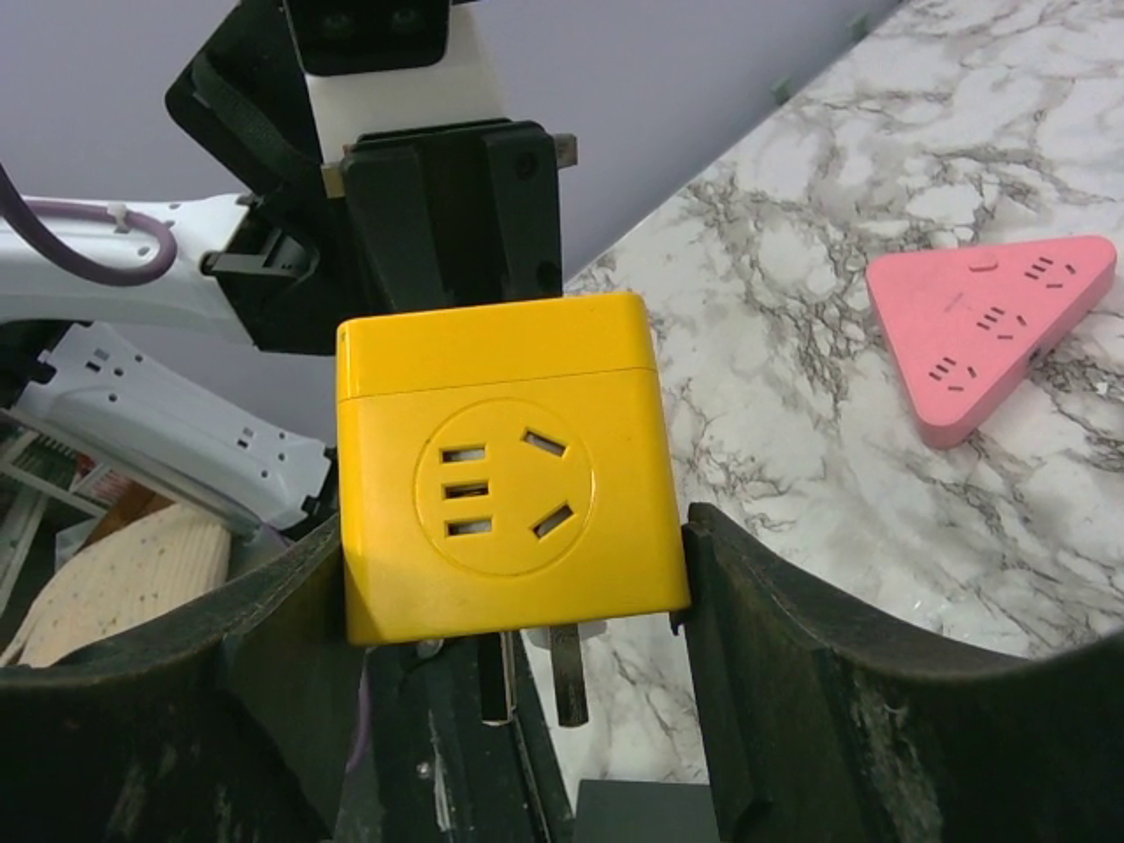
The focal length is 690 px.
1. Mirror the photo across its vertical centre line. From the yellow cube socket, which way is the pink triangular power strip now, left or right?
left
2. If a scanner swept across the photo starting from its left edge, which would it reach first, the pink triangular power strip or the yellow cube socket?
the yellow cube socket
3. In 'the pink triangular power strip is ___ the camera than the yellow cube socket', which phrase, farther from or closer to, would make the sentence right?
farther from
